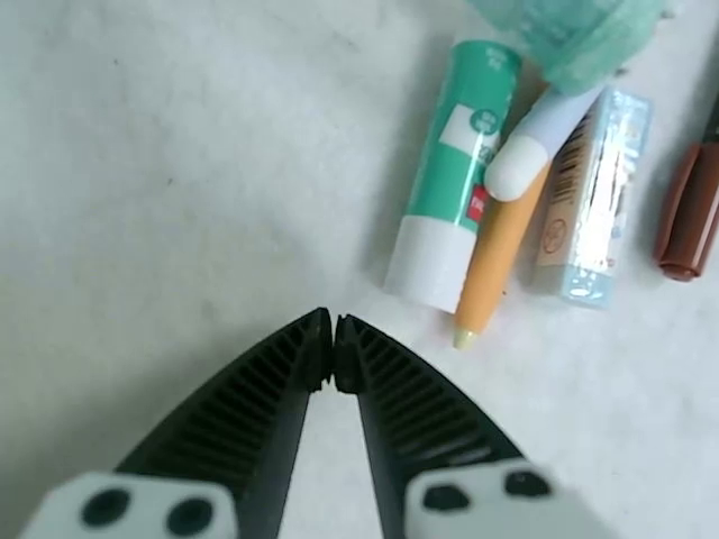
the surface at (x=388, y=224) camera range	6 inches
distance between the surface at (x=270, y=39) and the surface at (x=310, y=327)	3 inches
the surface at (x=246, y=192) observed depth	5 inches
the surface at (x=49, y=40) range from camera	5 inches
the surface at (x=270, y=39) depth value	6 inches
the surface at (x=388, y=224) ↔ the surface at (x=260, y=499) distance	3 inches
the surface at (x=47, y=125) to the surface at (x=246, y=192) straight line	2 inches
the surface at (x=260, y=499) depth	3 inches
